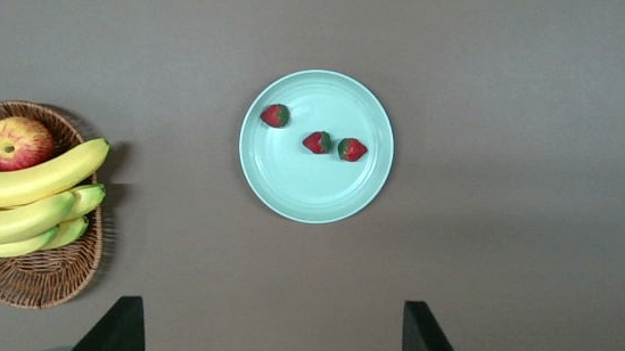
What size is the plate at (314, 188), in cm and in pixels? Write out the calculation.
Real size ≈ 20.0 cm
Edges: (239, 146), (393, 146)
Size in the image = 393 - 239 = 154 px
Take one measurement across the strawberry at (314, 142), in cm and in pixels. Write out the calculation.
Real size ≈ 3.7 cm
Edges: (302, 142), (330, 142)
Size in the image = 330 - 302 = 28 px
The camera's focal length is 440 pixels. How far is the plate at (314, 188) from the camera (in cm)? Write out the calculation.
Depth = focal length · real size / size in the image = 440 · 20.0 / 154 = 57.1 cm
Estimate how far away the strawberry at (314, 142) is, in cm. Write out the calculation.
Depth = focal length · real size / size in the image = 440 · 3.7 / 28 = 58.1 cm
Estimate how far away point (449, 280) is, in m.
0.608
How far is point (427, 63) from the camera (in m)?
0.583
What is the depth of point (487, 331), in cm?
61.3
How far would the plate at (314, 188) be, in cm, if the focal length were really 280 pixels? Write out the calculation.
Depth = focal length · real size / size in the image = 280 · 20.0 / 154 = 36.4 cm
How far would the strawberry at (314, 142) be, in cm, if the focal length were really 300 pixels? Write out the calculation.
Depth = focal length · real size / size in the image = 300 · 3.7 / 28 = 39.6 cm
